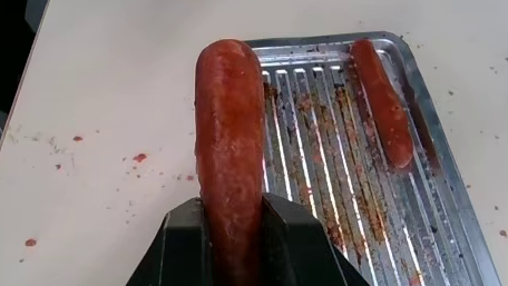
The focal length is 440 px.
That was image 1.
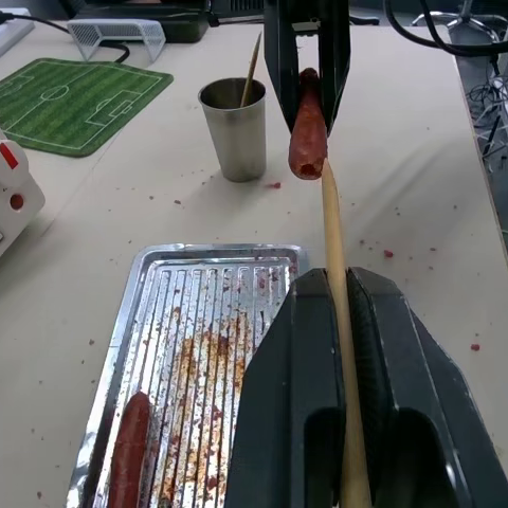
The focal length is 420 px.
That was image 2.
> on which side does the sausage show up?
left
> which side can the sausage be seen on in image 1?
right
